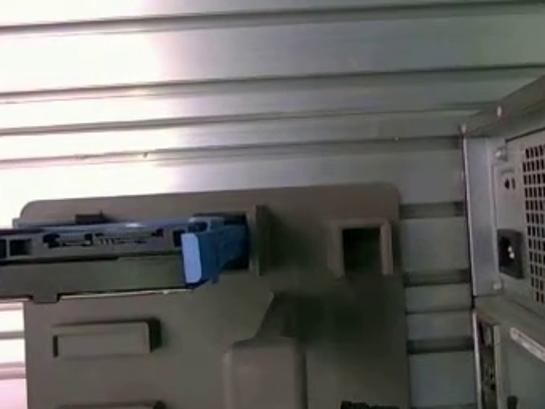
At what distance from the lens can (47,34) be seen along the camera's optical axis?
0.385 m

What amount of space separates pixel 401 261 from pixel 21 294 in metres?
0.216

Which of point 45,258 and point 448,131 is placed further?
point 448,131

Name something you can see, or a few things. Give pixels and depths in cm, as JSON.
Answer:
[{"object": "disk", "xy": [64, 261], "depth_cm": 22.4}]

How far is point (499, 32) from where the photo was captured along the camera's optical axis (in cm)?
36.5

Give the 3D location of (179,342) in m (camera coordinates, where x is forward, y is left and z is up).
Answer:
(0.370, 0.052, -0.078)

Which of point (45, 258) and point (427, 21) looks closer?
point (45, 258)

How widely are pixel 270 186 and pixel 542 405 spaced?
19.0 cm

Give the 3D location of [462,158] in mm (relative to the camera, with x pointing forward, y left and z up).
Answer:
(365, -113, 27)

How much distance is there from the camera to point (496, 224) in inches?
13.58

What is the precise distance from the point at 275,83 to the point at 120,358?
0.181 meters

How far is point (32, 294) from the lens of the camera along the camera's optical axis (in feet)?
0.736

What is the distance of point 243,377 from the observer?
0.229 meters

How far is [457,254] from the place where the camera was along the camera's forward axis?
36.6 centimetres

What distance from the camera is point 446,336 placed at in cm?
36.7

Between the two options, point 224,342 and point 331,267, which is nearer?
point 331,267

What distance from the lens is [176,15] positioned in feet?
1.243

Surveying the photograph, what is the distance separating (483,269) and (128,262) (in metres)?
0.213
